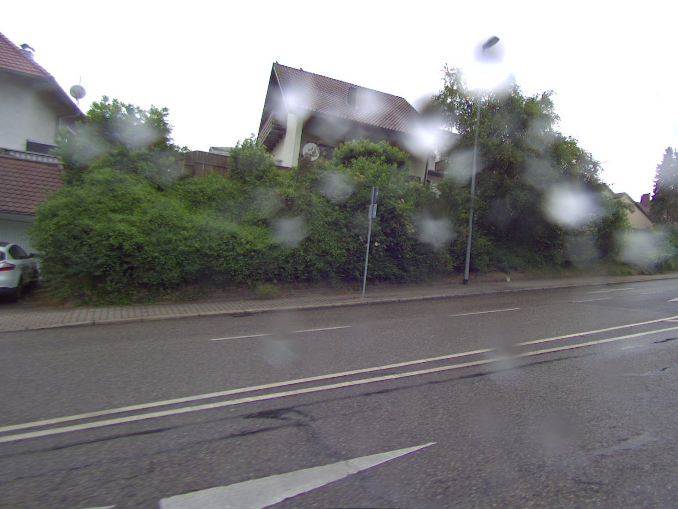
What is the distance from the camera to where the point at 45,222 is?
1136cm

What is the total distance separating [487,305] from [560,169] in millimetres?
11604

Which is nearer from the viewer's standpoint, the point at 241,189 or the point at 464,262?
the point at 241,189

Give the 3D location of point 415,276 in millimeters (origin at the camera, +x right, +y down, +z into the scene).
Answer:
(3135, 863, 16863)

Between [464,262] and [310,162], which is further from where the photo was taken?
[464,262]

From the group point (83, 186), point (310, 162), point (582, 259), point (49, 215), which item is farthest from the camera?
point (582, 259)

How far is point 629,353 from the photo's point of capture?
6.33 m

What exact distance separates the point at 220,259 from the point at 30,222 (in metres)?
5.58

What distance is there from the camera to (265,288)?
42.8ft

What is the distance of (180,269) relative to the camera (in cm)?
1224

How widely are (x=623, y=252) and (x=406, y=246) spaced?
2253 centimetres

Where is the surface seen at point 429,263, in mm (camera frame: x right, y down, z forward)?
(3762, 368, 17073)

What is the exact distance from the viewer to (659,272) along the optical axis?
29650mm

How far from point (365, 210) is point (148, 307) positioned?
7.99 metres

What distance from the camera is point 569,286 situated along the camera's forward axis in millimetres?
18070

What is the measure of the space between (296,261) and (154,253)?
4239 mm

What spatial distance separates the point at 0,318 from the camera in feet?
30.4

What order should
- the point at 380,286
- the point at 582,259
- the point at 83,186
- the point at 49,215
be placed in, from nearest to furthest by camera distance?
1. the point at 49,215
2. the point at 83,186
3. the point at 380,286
4. the point at 582,259

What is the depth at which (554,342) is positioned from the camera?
23.4 ft

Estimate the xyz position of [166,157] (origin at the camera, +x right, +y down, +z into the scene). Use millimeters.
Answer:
(-5758, -3121, 14486)

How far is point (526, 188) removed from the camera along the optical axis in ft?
59.2

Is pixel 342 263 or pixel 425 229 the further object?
pixel 425 229

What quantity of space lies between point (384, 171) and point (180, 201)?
8068 mm
